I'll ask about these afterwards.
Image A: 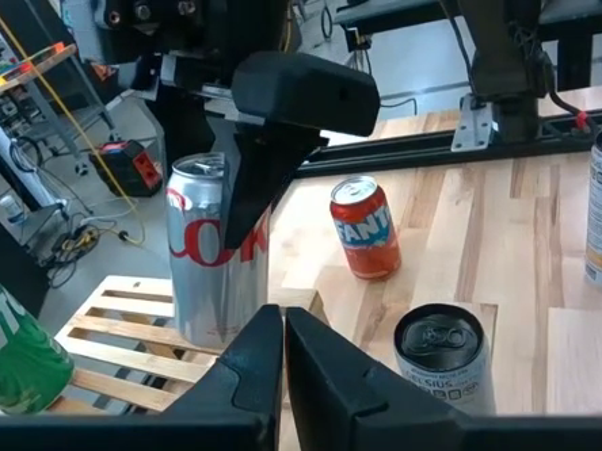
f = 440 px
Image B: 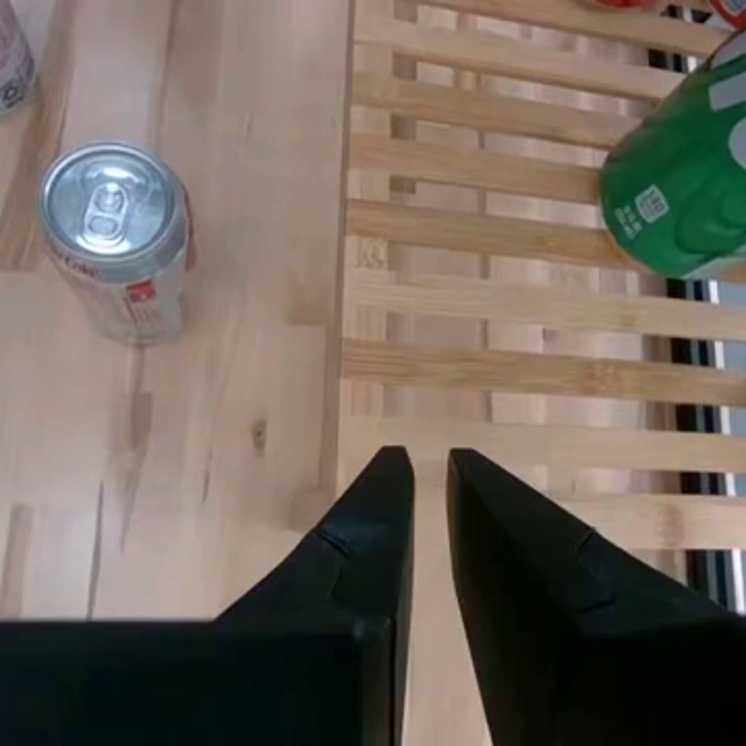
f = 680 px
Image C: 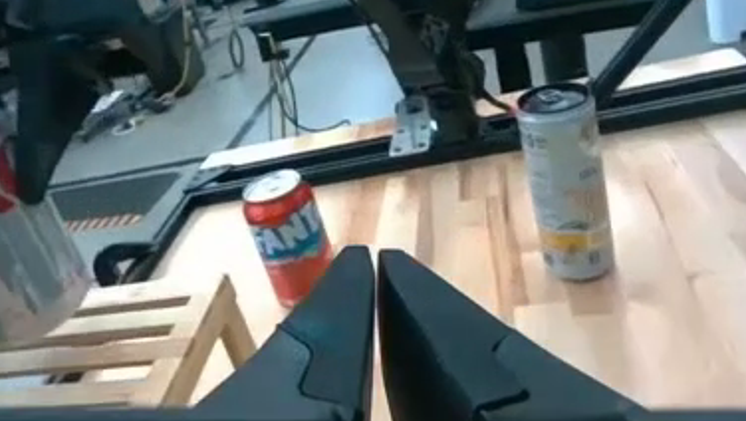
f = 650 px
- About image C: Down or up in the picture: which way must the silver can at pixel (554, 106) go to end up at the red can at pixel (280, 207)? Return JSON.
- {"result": "down"}
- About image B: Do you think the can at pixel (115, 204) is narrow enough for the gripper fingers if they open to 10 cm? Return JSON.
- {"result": true}
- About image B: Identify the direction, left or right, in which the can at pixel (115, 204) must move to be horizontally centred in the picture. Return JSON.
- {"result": "right"}
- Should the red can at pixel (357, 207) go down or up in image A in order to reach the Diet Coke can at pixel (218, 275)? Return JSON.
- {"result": "down"}
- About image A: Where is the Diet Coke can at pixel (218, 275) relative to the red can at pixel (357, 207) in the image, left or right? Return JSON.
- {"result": "left"}
